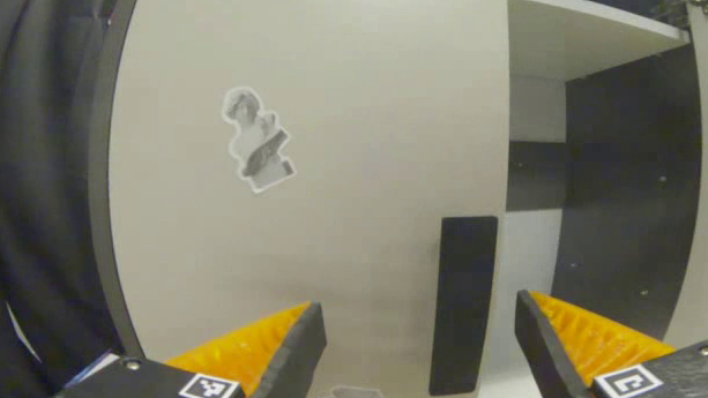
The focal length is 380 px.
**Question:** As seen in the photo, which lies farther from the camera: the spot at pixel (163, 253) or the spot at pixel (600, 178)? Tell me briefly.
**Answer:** That would be the spot at pixel (600, 178).

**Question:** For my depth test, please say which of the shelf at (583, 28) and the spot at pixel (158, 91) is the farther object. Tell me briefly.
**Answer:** The shelf at (583, 28).

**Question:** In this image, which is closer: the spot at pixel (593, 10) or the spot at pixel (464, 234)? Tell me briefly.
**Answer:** That's the spot at pixel (464, 234).

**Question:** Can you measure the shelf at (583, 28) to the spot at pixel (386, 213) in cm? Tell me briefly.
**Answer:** Best guess: 27.6 cm.

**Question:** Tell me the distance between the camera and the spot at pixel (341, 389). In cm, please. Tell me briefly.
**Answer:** Approximately 22.9 cm.

